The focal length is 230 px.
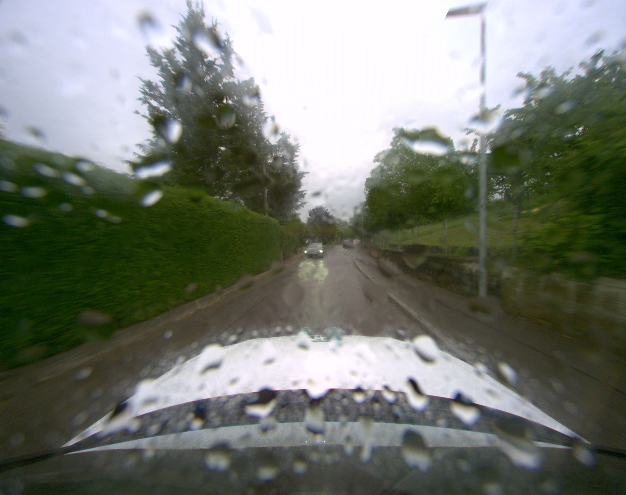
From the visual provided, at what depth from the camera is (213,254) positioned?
21.2ft

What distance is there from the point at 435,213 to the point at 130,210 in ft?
115

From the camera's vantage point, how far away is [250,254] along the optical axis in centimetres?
915

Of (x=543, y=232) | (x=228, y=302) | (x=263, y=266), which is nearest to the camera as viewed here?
(x=543, y=232)

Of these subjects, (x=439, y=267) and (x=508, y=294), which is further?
(x=439, y=267)

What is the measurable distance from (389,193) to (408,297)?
62.4 feet

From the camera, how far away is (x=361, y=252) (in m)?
26.6

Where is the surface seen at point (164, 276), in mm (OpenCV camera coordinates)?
(-2949, 585, 4530)

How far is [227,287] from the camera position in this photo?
289 inches

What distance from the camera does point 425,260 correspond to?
8302mm

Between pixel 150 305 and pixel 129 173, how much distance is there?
2282 mm

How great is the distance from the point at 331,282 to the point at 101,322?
280 inches

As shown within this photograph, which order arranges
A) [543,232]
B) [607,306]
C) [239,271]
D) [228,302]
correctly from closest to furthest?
[607,306], [543,232], [228,302], [239,271]

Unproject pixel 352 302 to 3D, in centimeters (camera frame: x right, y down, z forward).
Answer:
(94, 151, 630)

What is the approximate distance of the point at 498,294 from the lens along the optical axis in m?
4.80

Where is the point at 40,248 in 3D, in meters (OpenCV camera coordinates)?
(-3.23, 0.02, 2.73)

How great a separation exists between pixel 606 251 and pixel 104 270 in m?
6.79

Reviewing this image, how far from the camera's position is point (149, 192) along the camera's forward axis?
14.1 ft

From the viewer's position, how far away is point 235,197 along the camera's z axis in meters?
18.6

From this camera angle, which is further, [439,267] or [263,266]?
[263,266]

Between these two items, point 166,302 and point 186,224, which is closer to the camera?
point 166,302

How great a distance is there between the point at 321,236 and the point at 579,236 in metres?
33.7

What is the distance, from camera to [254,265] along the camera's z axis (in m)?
9.58
